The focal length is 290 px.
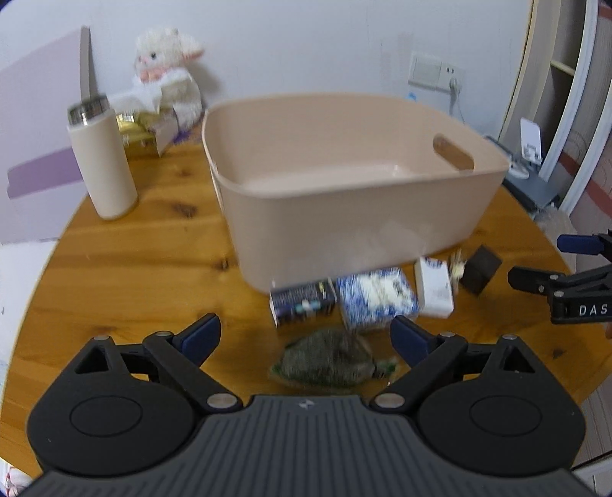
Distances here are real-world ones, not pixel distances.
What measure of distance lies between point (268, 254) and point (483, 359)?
150 mm

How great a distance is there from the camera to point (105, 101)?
0.773ft

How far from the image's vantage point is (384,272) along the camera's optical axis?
248 mm

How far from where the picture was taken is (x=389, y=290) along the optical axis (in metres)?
0.23

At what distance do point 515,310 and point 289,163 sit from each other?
332mm

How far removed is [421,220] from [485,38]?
740 millimetres

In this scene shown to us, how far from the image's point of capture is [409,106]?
35.1cm

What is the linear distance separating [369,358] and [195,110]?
22.00 inches

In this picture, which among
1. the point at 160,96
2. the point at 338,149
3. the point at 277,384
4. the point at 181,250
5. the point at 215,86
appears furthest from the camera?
the point at 215,86

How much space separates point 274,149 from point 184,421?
1.104 feet

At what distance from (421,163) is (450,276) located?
0.20 metres

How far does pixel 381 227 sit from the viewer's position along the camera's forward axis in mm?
208

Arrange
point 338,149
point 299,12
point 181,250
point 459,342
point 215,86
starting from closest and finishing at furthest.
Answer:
point 459,342 → point 181,250 → point 338,149 → point 299,12 → point 215,86

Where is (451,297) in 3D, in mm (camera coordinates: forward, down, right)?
(240, 46, 135)

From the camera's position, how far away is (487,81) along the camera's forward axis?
608 millimetres

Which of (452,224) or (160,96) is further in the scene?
(160,96)

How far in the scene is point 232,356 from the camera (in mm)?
207

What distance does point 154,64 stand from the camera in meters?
0.40

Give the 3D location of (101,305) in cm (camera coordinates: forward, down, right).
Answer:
(22.4, 5.6, -20.1)

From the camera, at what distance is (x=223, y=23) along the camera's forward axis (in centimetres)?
45.6

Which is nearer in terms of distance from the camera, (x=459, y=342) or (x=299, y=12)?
(x=459, y=342)

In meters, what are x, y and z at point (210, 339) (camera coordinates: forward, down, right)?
(0.126, 0.043, -0.046)
